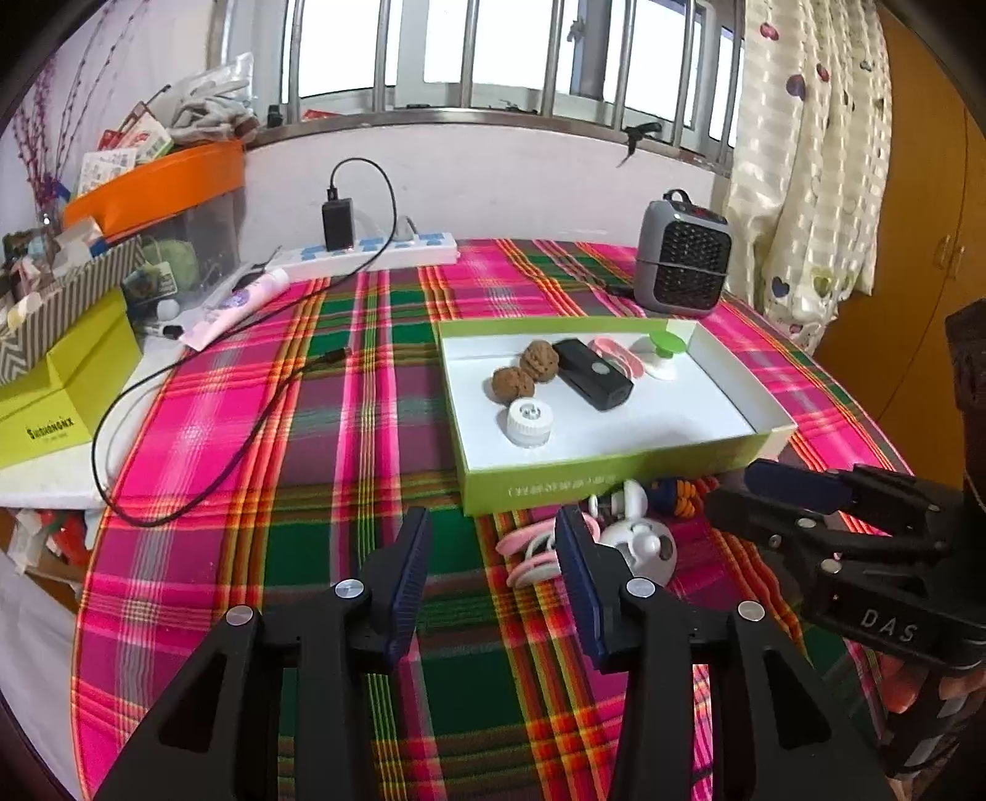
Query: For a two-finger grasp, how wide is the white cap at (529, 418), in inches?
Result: Roughly 1.0 in.
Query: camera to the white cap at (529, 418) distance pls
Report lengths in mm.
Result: Roughly 218 mm.
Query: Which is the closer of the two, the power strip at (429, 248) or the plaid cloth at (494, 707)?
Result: The plaid cloth.
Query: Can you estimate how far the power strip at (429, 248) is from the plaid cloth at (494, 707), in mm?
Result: Roughly 462 mm.
